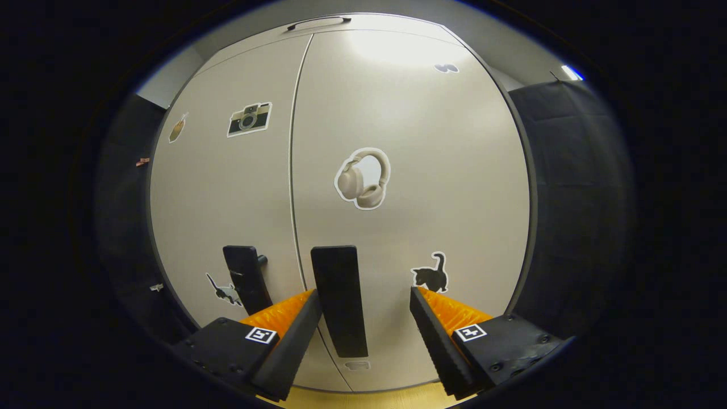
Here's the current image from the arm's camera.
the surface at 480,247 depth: 149 mm.
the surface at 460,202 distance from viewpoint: 146 mm.
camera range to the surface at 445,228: 147 mm.
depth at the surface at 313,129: 137 mm.
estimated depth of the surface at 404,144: 141 mm.
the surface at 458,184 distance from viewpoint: 145 mm.
